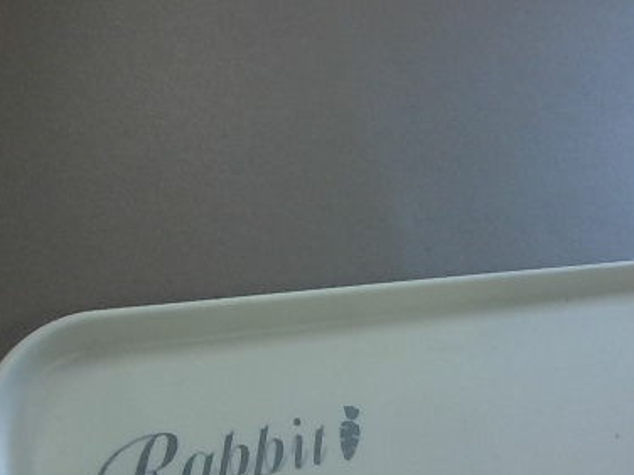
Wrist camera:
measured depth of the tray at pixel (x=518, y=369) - 295 mm.
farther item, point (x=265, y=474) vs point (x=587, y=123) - Point (x=587, y=123).
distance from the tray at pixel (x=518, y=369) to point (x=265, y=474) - 109 mm.
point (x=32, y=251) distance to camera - 240 mm.
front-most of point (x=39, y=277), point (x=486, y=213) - Point (x=39, y=277).
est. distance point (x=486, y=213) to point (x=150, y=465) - 171 mm.
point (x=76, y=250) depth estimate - 246 mm.
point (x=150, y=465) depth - 226 mm.
